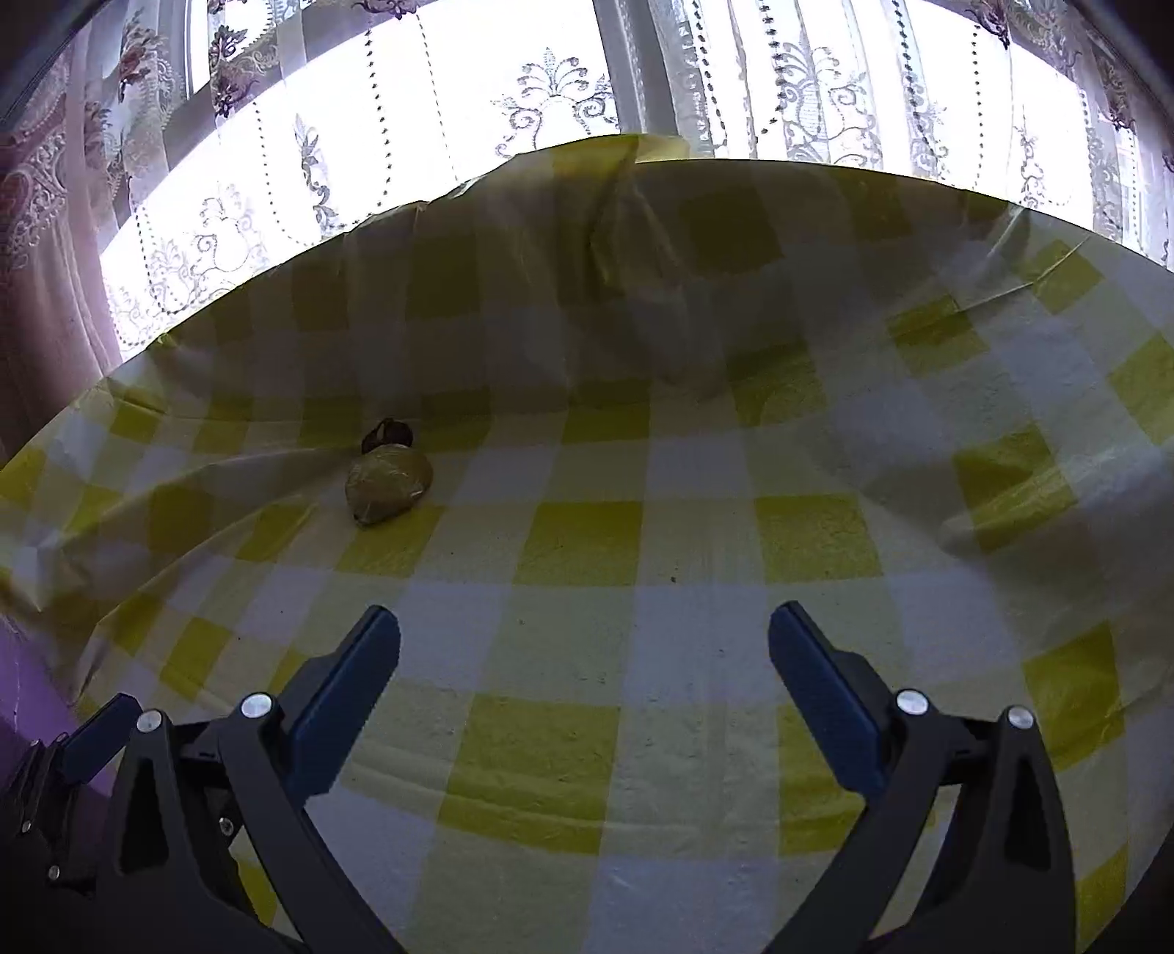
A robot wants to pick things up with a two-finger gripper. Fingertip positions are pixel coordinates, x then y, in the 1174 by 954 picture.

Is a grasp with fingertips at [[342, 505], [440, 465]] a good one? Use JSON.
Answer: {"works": true}

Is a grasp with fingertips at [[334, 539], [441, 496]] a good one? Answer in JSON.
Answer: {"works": false, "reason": "misses"}

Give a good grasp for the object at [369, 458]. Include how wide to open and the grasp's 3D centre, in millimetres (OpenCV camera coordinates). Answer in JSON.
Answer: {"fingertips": [[336, 507], [446, 470]], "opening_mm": 81, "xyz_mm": [-126, 4, 272]}

